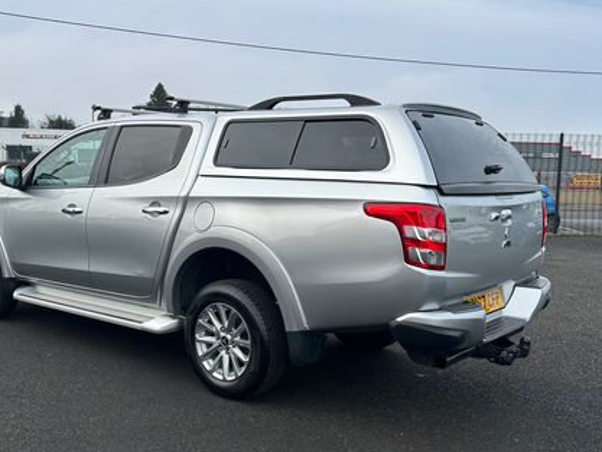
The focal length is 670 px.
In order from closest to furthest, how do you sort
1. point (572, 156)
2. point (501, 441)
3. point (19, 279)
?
1. point (501, 441)
2. point (19, 279)
3. point (572, 156)

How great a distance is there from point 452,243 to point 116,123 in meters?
2.89

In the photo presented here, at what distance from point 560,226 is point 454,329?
1515 centimetres

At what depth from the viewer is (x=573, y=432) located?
3.97 metres

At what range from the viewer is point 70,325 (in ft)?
19.8

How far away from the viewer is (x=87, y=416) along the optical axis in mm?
3891

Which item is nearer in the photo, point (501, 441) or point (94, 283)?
point (501, 441)

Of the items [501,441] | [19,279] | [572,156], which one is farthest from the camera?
[572,156]

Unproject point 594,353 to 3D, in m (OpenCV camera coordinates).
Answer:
(2.40, 1.05, 5.66)

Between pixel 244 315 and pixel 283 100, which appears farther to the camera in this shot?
pixel 283 100

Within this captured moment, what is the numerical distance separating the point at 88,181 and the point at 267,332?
2145 mm

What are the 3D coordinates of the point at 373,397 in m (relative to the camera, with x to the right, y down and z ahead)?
(0.47, 1.13, 4.43)

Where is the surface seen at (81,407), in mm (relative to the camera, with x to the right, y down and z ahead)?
(-1348, 1117, 4020)

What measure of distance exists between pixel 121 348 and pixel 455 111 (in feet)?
10.2

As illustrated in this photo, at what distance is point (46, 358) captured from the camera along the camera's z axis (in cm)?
497

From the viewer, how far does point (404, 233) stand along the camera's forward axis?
11.7 ft

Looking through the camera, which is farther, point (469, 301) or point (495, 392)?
point (495, 392)

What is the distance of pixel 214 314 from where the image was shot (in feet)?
14.1

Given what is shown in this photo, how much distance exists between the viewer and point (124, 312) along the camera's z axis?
4830 mm

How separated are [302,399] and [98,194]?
2.18 meters

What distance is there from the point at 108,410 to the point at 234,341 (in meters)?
0.87

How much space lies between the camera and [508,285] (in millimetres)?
4222

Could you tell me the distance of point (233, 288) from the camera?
13.6 feet
